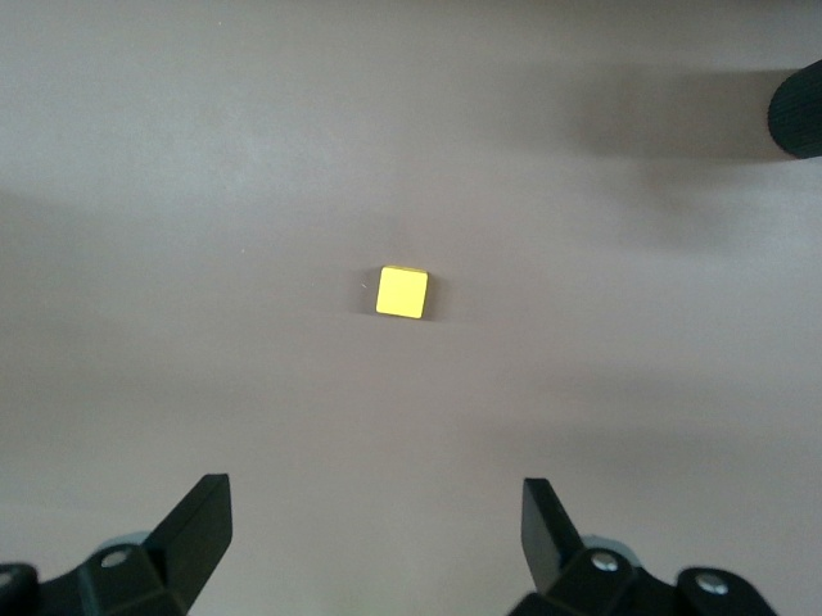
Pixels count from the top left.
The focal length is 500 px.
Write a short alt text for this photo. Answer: A small yellow block sits on a plain grey surface in front of two black gripper fingers.
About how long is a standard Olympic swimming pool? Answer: An Olympic swimming pool is 50 metres long.
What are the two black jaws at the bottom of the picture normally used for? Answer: They are used for gripping and picking up objects.
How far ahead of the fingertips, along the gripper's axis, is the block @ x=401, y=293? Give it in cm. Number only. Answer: 38.1
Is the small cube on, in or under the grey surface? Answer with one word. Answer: On
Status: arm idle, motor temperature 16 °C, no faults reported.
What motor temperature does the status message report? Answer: The motor temperature is reported as 16 °C.
